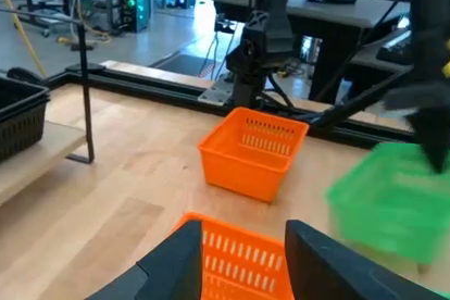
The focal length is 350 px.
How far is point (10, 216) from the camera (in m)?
0.383
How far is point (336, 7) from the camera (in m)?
0.983
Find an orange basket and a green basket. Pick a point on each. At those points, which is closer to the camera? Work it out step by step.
Orange basket: at (250, 147), depth: about 55.4 cm
Green basket: at (383, 196), depth: about 44.9 cm
Comparison: 44.9 < 55.4
Closer: green basket
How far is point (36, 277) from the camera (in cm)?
32.0
